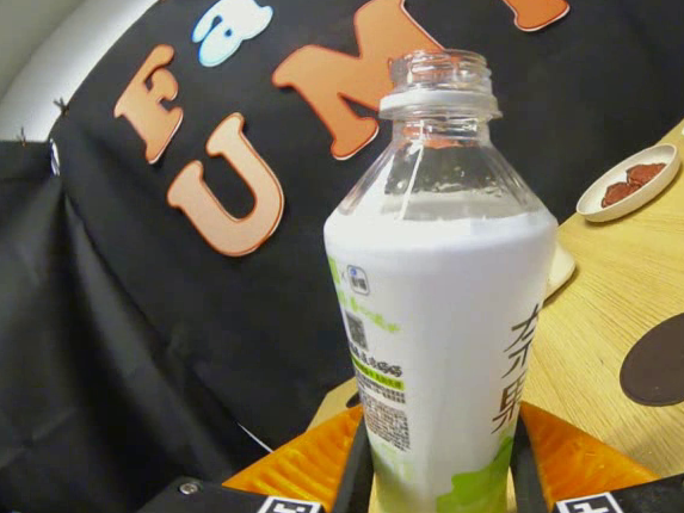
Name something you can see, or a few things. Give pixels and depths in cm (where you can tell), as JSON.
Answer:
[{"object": "small oval dish", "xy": [629, 184]}, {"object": "dark round coaster", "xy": [681, 358]}, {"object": "juice bottle", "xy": [443, 333], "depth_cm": 8.1}]

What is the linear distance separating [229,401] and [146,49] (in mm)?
1143

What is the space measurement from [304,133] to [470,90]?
728mm

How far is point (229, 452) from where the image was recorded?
0.751 m

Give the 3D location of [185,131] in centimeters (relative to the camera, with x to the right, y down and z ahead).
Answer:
(-39.9, -33.2, 86.1)

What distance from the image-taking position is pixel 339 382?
855mm

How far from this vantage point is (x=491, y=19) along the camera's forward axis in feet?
2.055

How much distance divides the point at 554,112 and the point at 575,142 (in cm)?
8.1

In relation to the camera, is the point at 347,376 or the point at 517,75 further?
the point at 347,376

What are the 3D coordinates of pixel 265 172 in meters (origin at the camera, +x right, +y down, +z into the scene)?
(-0.167, -0.198, 0.802)

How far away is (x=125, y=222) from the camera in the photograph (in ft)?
3.026

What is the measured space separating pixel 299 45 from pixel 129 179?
1.898 feet

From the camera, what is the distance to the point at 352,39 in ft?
2.295

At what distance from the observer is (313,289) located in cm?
81.9

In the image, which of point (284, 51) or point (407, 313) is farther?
point (284, 51)

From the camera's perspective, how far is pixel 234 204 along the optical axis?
0.845 m

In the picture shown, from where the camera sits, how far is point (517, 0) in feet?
1.982

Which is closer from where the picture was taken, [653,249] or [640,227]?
[653,249]
